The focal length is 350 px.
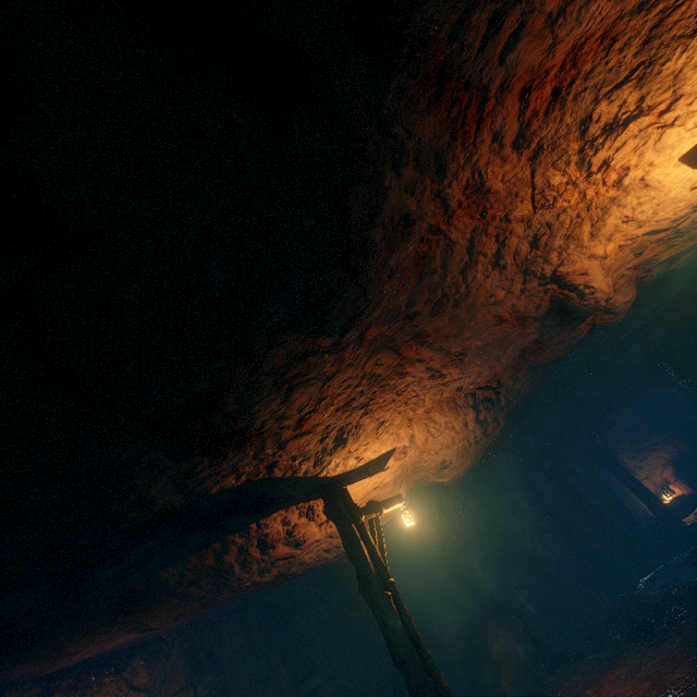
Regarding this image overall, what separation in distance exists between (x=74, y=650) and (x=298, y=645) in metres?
7.25

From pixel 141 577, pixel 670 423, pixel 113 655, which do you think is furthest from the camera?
pixel 670 423

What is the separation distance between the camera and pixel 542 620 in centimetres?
969

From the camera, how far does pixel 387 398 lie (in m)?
6.43

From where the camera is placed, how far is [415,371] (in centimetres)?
632

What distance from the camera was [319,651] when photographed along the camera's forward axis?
1032 cm

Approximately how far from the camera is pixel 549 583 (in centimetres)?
1071

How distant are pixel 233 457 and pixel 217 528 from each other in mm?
2446

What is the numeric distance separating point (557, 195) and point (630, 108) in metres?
1.06

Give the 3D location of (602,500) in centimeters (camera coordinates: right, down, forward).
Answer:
(988, 590, 1354)

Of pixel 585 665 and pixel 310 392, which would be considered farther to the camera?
pixel 585 665

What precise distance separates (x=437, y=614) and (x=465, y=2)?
1344 centimetres

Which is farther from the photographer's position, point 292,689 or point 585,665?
point 292,689

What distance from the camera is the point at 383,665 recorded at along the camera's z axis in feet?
30.6

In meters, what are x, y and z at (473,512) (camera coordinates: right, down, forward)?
(4.20, 5.53, 11.75)

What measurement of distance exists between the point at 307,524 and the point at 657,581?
9272 millimetres

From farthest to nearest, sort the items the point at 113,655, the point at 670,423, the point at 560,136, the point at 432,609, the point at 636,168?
1. the point at 670,423
2. the point at 432,609
3. the point at 113,655
4. the point at 636,168
5. the point at 560,136

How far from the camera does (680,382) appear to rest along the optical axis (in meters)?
11.4

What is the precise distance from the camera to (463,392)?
796cm

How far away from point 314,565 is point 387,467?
3053 millimetres

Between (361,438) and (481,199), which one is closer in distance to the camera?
(481,199)

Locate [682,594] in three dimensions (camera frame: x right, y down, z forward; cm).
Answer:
(733, 539, 765)

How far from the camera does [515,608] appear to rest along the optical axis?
998 cm
